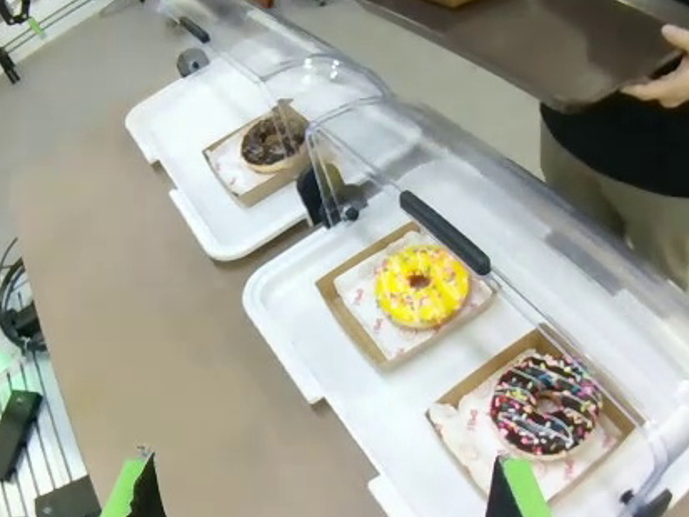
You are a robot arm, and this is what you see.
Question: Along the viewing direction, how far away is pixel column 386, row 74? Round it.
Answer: About 240 cm.

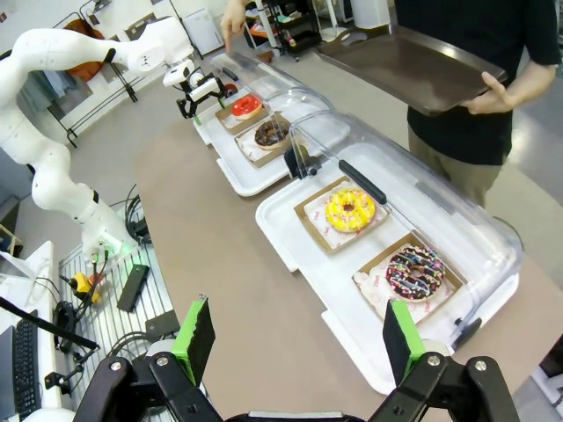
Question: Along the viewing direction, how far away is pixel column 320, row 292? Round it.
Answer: About 53 cm.

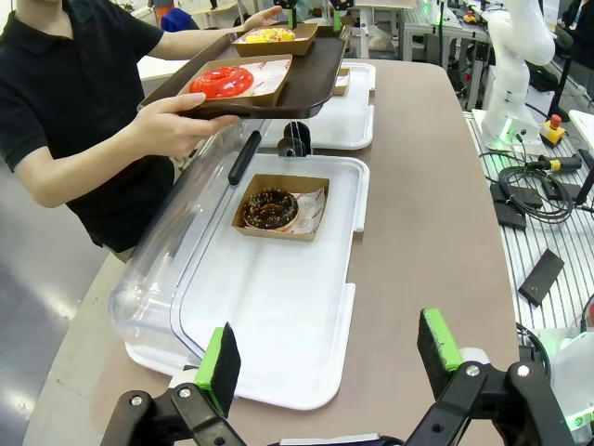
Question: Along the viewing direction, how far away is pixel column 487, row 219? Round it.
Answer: About 54 cm.

